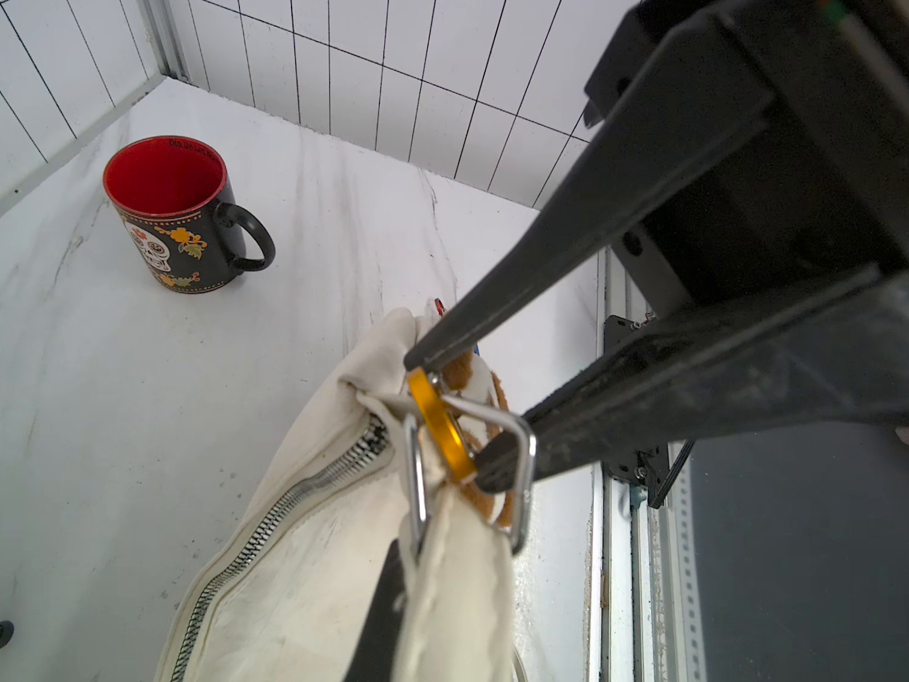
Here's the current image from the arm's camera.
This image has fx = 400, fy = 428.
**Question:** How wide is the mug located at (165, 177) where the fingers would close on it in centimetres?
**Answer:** 9.8 cm.

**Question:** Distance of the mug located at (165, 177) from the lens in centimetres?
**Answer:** 40.0 cm.

